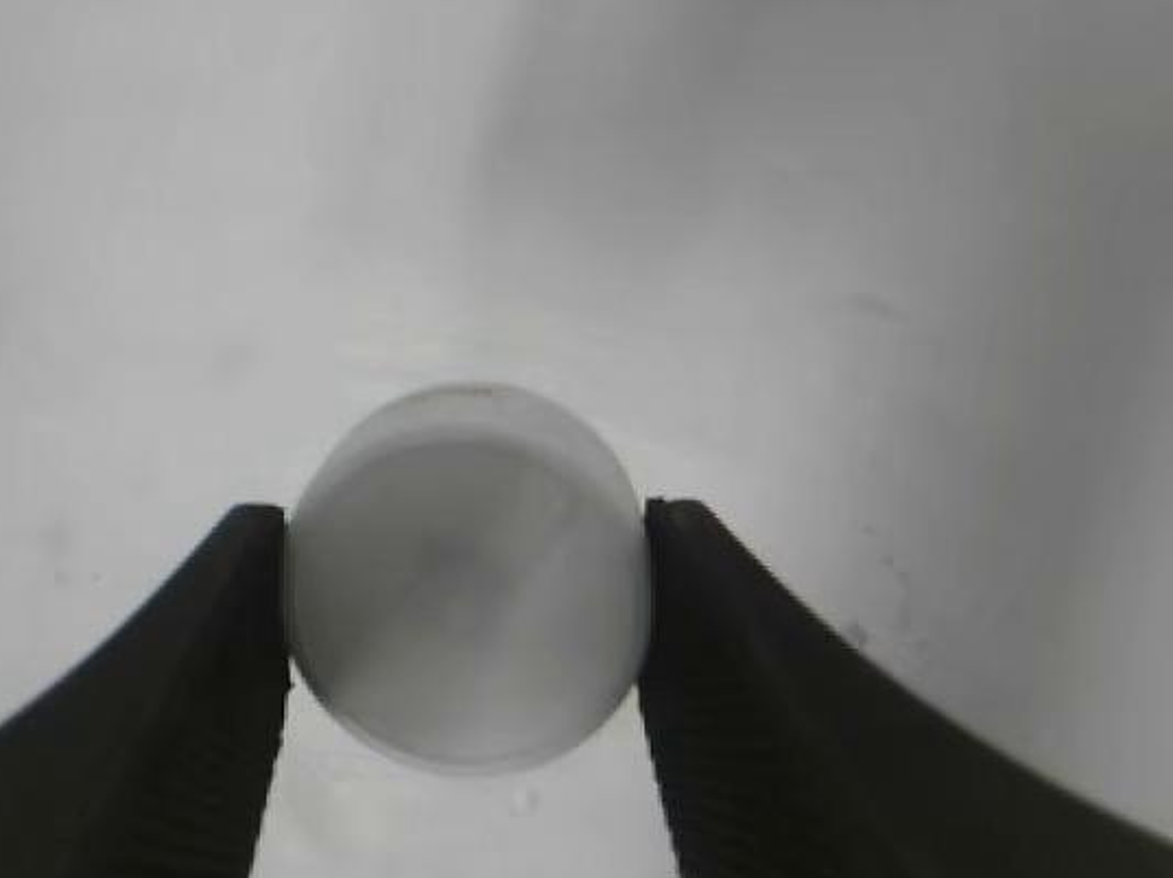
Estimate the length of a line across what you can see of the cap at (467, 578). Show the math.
Physical size ~ 3.6 cm
Edges: (285, 578), (647, 578)
Size in pixels = 647 - 285 = 362 px
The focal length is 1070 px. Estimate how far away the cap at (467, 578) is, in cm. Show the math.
Depth = focal length * physical size / size in pixels = 1070 * 3.6 / 362 = 10.6 cm
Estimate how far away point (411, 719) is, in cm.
10.9
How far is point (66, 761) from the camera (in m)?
0.072
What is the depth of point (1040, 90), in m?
0.171
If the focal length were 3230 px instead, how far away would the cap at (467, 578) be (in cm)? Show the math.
Depth = focal length * physical size / size in pixels = 3230 * 3.6 / 362 = 32.1 cm
